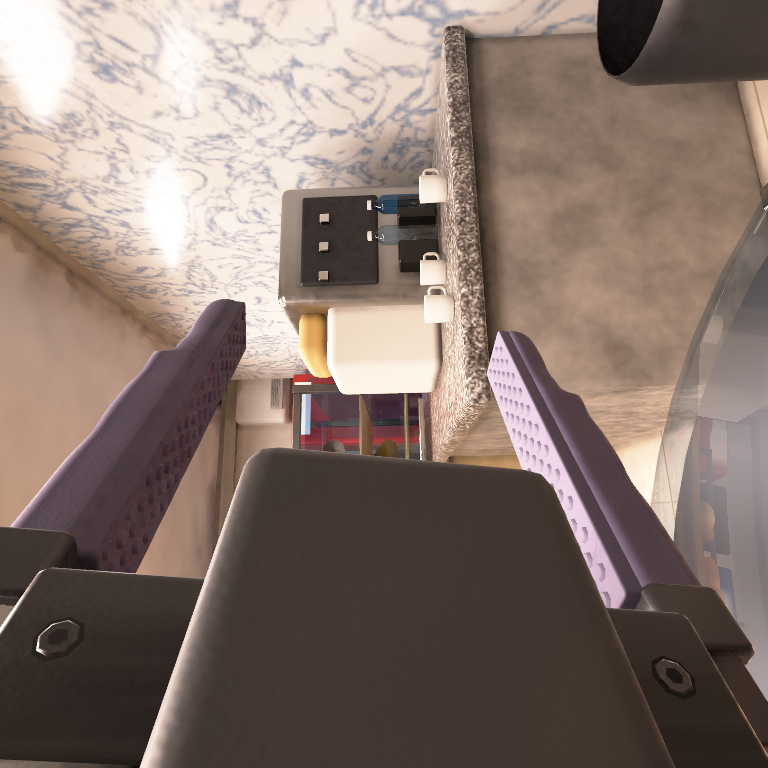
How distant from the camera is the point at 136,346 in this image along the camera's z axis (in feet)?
13.883

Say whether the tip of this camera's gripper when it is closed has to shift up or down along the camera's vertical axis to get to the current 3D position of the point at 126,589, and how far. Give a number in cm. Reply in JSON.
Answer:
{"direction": "down", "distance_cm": 3.8}

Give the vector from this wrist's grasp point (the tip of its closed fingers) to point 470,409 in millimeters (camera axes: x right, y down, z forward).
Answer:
(249, 87, 1274)

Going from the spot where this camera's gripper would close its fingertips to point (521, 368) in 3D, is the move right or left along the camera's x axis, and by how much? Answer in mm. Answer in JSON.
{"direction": "right", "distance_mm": 43}

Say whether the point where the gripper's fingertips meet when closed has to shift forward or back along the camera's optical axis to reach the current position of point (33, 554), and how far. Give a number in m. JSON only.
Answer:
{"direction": "back", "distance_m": 0.098}

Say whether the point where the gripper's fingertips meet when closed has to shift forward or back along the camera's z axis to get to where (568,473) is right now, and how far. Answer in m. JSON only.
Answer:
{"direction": "back", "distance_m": 0.062}

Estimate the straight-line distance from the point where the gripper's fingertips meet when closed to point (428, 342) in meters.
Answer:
1.890

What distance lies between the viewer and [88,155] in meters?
2.252

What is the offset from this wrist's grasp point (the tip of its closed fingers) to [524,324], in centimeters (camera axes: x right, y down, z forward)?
(40.8, -15.6, 129.9)

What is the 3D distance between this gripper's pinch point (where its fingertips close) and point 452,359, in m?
1.553

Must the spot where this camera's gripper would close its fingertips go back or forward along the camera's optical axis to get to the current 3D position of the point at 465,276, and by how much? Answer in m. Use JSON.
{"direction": "forward", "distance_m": 1.290}

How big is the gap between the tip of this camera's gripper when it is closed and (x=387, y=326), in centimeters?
191.1

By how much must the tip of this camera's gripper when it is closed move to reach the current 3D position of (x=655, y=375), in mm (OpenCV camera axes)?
(757, -9, 1247)

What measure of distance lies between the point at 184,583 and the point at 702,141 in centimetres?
200.7

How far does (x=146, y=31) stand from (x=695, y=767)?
2192 mm

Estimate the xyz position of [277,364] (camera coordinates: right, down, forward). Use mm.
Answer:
(-1109, -203, 5314)

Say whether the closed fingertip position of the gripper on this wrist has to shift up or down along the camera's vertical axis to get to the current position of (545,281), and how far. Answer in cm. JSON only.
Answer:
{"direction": "up", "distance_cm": 28.6}

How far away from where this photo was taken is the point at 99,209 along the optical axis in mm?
2640

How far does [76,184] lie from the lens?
8.013 ft

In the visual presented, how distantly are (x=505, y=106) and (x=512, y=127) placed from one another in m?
0.084
